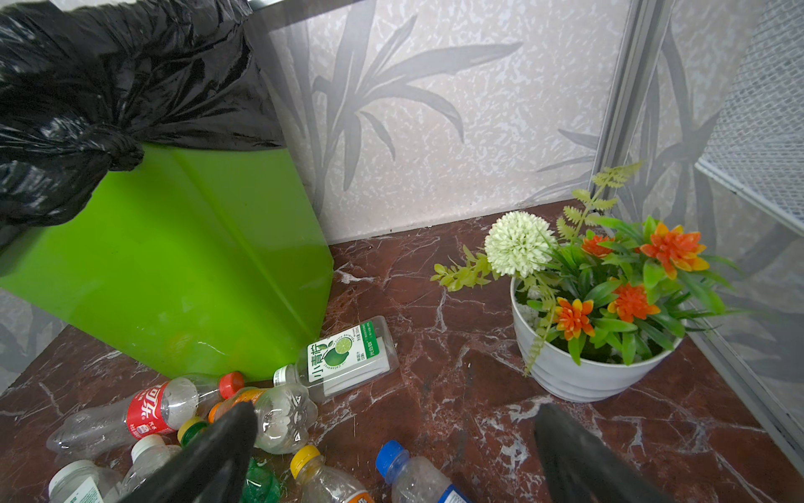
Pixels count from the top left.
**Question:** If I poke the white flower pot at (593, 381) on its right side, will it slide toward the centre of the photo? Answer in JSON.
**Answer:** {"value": "yes"}

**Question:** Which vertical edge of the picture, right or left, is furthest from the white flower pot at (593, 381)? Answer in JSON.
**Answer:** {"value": "left"}

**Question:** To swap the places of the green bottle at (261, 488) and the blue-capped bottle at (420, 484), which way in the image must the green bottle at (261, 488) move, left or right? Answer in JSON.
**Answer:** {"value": "right"}

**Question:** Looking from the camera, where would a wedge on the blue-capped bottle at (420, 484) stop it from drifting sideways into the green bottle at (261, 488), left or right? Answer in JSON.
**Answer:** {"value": "left"}

